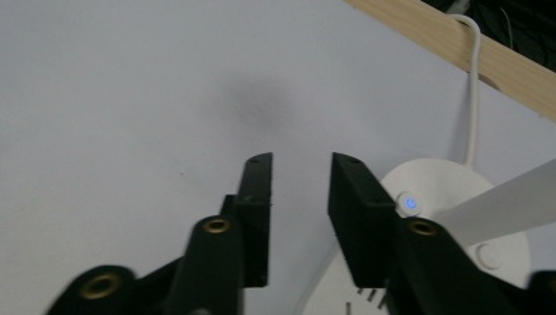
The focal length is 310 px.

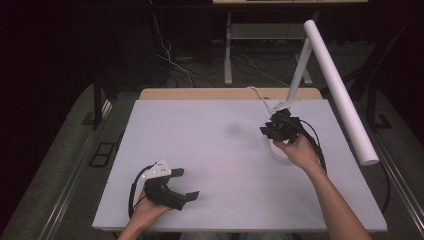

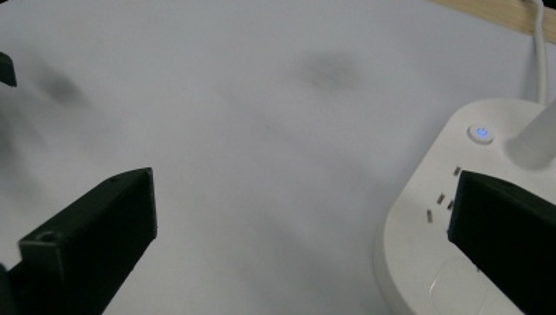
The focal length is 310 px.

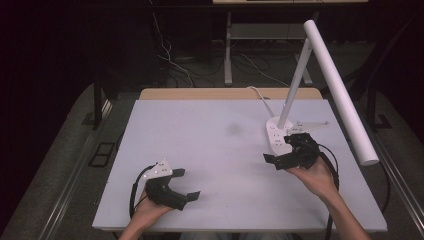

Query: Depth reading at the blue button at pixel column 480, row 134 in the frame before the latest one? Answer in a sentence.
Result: I'd estimate 0.207 metres.
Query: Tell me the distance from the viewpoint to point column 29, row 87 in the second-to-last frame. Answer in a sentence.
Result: I'd say 0.313 metres.
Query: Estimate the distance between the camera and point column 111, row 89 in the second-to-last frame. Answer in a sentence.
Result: The camera is 0.302 metres from point column 111, row 89 in the second-to-last frame.
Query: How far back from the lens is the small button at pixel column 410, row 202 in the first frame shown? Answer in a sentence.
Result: The camera is 0.197 metres from the small button at pixel column 410, row 202 in the first frame shown.
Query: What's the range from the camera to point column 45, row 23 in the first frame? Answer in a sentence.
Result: It's roughly 0.278 metres from the lens.
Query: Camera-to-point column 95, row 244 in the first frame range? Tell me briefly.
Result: 0.197 metres from the camera.
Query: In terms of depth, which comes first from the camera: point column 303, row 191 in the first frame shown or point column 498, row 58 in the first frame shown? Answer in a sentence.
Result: The closer one is point column 303, row 191 in the first frame shown.
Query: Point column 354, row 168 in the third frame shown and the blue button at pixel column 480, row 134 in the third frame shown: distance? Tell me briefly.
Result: approx 0.086 metres
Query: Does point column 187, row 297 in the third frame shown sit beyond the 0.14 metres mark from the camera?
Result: yes
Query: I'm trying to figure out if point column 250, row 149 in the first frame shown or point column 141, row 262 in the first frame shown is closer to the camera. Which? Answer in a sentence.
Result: The nearer one is point column 141, row 262 in the first frame shown.
